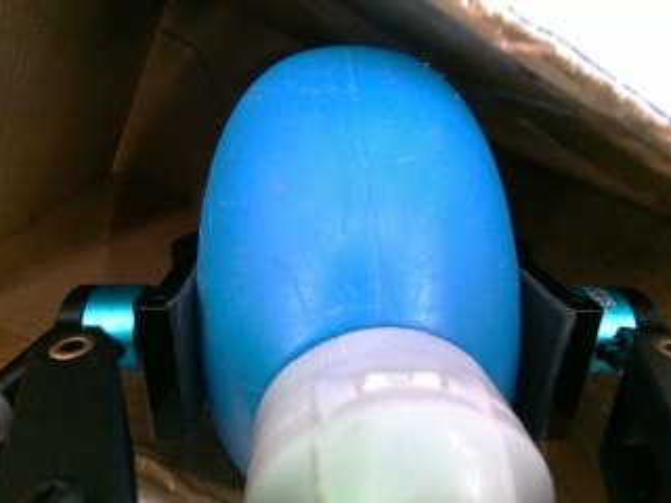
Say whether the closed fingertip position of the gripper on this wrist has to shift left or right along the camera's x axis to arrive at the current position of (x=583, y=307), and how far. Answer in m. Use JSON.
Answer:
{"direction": "right", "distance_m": 0.038}

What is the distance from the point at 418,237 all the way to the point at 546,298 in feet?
0.091

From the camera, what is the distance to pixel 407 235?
7.1cm

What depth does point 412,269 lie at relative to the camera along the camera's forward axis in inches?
2.74

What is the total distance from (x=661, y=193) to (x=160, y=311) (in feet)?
0.317

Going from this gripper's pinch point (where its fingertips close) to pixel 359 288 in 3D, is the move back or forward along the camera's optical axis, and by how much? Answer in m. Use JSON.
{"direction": "back", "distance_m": 0.046}

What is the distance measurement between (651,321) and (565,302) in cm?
1.6

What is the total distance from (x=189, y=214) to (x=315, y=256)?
0.516 ft

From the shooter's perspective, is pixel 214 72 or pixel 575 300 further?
pixel 214 72

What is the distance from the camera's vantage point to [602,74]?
0.065 metres

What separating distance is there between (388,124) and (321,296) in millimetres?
31

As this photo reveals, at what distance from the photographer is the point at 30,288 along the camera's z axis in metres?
0.109

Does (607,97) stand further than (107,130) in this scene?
No

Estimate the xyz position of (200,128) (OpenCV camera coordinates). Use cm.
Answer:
(-6.4, -5.8, 21.1)

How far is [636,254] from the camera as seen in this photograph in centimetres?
11.9

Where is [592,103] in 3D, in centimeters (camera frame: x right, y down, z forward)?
(3.7, -2.1, 6.8)

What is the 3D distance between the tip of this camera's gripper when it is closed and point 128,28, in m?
0.125

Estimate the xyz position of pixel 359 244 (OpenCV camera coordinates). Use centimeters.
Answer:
(0.3, -0.1, 6.9)

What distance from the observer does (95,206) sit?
0.549 ft

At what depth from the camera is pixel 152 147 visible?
212 mm

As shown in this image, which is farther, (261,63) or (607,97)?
(261,63)

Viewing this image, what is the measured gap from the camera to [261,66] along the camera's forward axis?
204mm

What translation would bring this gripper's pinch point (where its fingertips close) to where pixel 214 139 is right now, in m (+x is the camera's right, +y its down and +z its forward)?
(-0.060, -0.061, 0.100)

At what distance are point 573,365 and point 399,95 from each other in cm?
5.4

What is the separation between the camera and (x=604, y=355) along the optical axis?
80mm

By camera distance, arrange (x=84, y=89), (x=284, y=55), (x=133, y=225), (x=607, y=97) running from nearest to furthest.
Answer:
(x=607, y=97) → (x=84, y=89) → (x=133, y=225) → (x=284, y=55)

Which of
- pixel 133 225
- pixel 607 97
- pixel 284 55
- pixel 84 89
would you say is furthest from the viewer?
pixel 284 55
